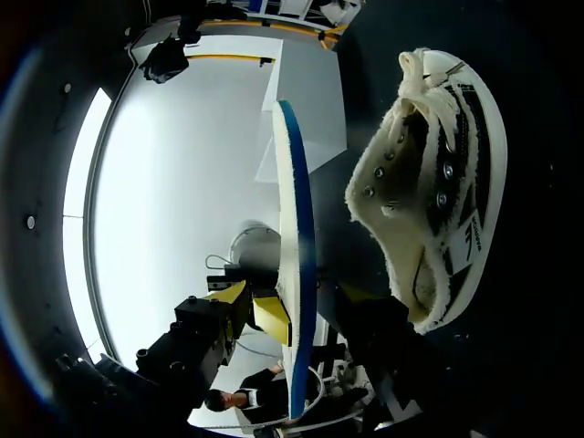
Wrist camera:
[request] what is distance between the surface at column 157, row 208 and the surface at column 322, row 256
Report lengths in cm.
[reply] I'd say 149 cm.
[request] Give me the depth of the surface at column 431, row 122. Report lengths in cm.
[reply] The camera is 8 cm from the surface at column 431, row 122.
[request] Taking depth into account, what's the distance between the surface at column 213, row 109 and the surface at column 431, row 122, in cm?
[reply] 181 cm
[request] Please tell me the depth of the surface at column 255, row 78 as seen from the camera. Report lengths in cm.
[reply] Roughly 152 cm from the viewpoint.
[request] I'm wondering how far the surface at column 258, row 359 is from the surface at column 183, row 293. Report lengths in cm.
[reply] It's about 90 cm.
